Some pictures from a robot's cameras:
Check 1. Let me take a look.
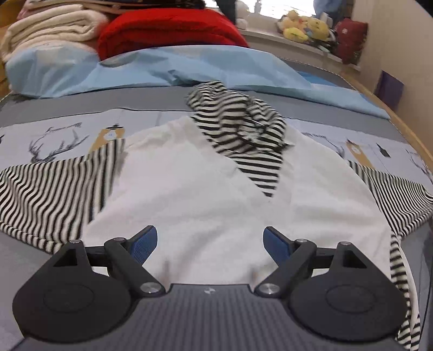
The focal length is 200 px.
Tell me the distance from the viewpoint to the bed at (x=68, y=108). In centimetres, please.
roughly 48.0 centimeters
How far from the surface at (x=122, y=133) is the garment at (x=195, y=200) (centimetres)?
roughly 24.9 centimeters
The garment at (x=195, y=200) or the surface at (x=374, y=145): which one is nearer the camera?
the garment at (x=195, y=200)
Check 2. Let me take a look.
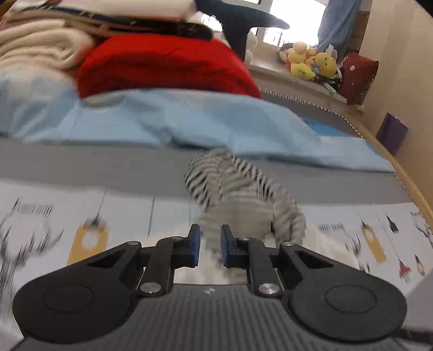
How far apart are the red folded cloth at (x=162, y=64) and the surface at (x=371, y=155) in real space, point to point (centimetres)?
roughly 96.9 centimeters
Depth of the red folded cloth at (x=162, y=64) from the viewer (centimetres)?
roughly 47.0 centimeters
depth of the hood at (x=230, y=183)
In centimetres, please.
roughly 39.3 centimeters
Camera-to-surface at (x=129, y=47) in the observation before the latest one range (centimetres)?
roughly 56.7 centimeters
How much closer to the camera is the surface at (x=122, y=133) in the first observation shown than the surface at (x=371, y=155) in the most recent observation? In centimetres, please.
35.1 centimeters
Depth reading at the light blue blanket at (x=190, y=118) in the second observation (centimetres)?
roughly 51.6 centimeters
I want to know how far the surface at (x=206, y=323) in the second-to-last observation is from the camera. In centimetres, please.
roughly 4.5 centimeters
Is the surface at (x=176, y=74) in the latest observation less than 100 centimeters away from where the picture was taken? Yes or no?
yes
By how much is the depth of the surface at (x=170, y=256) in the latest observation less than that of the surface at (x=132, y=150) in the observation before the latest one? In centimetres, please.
27.2 centimeters
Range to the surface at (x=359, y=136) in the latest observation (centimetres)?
roughly 95.2 centimeters
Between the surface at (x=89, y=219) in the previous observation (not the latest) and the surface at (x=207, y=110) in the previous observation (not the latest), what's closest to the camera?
the surface at (x=89, y=219) in the previous observation (not the latest)
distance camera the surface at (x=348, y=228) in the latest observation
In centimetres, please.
roughly 41.1 centimeters
